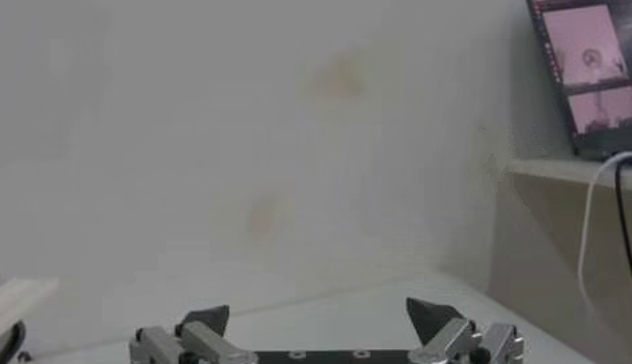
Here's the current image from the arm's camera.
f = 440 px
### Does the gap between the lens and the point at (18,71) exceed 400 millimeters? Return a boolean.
True

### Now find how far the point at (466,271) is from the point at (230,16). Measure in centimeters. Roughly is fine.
Straight line: 55 centimeters.

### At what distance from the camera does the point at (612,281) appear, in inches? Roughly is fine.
That's 28 inches.

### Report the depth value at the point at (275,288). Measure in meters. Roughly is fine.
About 0.67 meters.

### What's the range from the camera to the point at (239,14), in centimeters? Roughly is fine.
It's roughly 61 centimeters from the lens.

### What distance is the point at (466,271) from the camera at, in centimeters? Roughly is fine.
76 centimeters.

